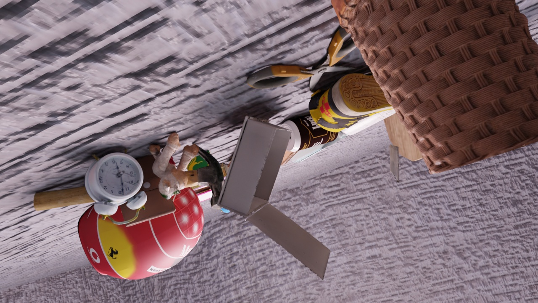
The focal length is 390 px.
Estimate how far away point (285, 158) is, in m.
0.98
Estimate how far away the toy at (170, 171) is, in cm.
66.3
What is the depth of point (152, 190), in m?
0.68
